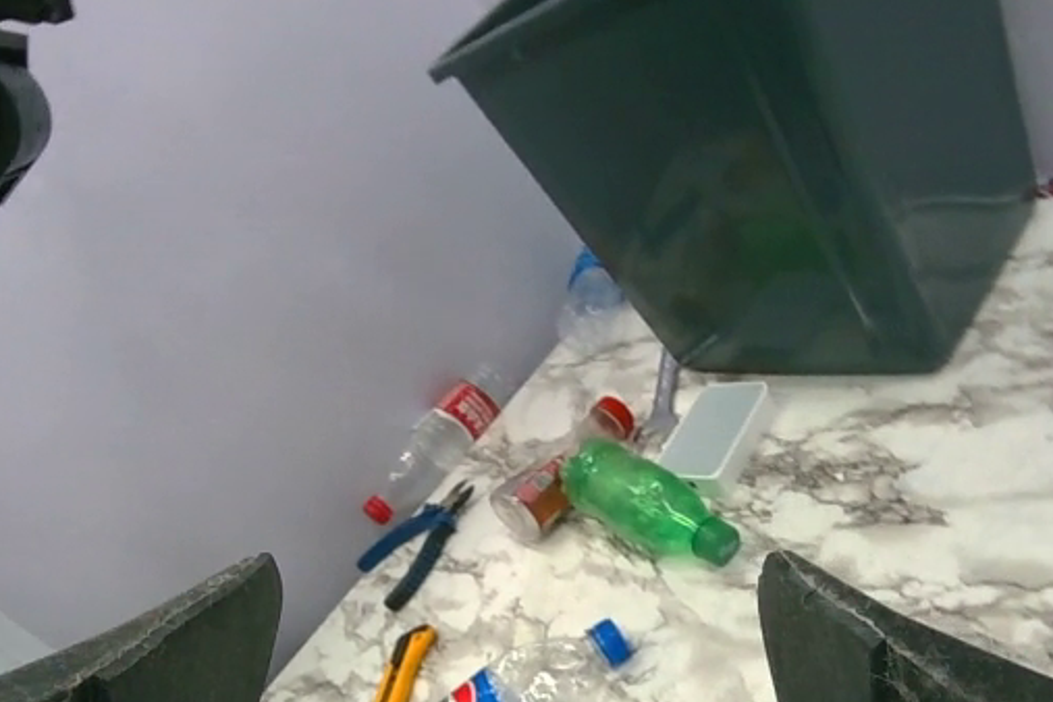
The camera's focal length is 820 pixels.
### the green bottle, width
~59 millimetres

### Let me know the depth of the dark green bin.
~480 millimetres

